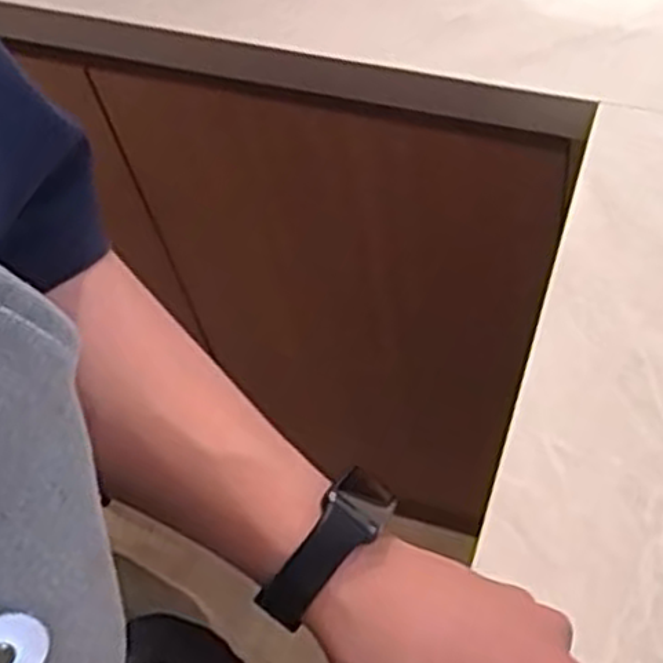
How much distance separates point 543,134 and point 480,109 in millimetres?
51

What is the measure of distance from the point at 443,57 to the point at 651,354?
0.919ft

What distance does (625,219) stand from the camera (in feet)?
1.818

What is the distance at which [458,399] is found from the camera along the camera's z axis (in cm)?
79.9

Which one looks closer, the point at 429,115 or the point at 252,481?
the point at 252,481

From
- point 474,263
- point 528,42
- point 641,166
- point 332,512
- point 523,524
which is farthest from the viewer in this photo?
point 474,263

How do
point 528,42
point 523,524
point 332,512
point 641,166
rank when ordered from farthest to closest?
point 528,42 → point 641,166 → point 523,524 → point 332,512

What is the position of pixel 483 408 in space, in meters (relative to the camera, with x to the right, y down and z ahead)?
(0.133, 0.066, 0.789)

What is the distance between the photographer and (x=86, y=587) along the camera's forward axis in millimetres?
232

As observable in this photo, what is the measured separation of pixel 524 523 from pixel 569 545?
0.081ft

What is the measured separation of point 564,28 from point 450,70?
0.341 feet

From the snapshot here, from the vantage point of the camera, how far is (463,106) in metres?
0.665

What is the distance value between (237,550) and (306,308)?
19.54 inches

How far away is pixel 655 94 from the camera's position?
1.998 feet

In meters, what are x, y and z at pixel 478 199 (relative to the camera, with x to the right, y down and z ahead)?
(0.118, -0.106, 0.707)

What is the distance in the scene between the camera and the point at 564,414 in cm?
48.6

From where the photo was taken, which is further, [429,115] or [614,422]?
[429,115]

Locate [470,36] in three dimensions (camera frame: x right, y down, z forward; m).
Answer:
(0.105, -0.223, 0.660)

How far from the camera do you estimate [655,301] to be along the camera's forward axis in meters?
0.514

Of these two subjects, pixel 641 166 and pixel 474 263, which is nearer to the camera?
pixel 641 166

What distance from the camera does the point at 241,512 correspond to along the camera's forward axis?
347 millimetres

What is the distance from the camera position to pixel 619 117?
0.607 m

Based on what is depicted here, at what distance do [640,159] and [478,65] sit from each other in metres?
0.140
